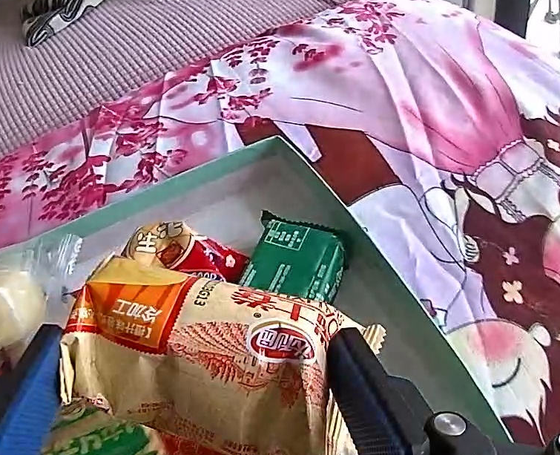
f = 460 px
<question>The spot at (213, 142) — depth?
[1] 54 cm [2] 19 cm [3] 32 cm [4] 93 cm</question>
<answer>[3]</answer>
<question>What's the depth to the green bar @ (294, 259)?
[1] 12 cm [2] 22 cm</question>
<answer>[2]</answer>
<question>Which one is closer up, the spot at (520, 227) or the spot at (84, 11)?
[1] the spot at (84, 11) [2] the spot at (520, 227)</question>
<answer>[2]</answer>
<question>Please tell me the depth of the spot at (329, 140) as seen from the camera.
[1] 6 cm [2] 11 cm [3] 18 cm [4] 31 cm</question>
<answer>[4]</answer>
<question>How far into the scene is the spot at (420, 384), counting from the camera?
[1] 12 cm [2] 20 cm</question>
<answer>[2]</answer>
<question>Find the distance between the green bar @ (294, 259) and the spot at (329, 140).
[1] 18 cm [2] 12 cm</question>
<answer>[2]</answer>
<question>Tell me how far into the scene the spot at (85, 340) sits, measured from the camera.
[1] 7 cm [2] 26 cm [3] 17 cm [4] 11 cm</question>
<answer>[4]</answer>
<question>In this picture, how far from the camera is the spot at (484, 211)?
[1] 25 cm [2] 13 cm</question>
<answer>[1]</answer>
